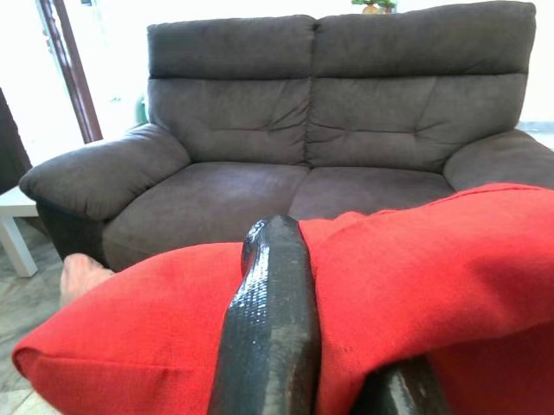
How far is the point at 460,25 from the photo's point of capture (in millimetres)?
1017

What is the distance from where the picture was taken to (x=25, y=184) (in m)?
0.950

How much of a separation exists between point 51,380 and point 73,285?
1002mm

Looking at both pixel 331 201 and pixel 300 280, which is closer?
pixel 300 280

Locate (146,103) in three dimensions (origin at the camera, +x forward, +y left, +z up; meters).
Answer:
(1.381, 0.511, 0.402)

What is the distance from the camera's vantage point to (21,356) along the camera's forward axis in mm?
85

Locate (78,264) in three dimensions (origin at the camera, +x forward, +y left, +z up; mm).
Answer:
(960, 543, -164)

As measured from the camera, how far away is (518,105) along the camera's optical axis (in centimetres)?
106.5

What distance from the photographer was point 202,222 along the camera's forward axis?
907 millimetres

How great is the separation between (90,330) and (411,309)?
72mm

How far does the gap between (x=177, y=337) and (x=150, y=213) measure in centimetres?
93.4

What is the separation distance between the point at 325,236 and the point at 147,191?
3.480 ft

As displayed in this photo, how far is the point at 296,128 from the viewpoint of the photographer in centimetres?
123.3

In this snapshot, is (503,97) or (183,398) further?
(503,97)

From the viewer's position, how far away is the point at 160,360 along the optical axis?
78 millimetres

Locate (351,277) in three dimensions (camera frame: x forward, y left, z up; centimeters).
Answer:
(6.1, -1.3, -1.2)

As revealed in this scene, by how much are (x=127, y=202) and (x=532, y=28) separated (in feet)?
4.184

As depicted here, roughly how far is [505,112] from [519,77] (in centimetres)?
11.3

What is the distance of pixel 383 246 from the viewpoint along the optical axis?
0.065 meters

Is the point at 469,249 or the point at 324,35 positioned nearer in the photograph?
the point at 469,249

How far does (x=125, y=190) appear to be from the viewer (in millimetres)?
1004

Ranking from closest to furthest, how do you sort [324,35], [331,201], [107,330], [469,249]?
[469,249], [107,330], [331,201], [324,35]

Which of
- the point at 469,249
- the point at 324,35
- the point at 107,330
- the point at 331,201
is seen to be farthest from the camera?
the point at 324,35
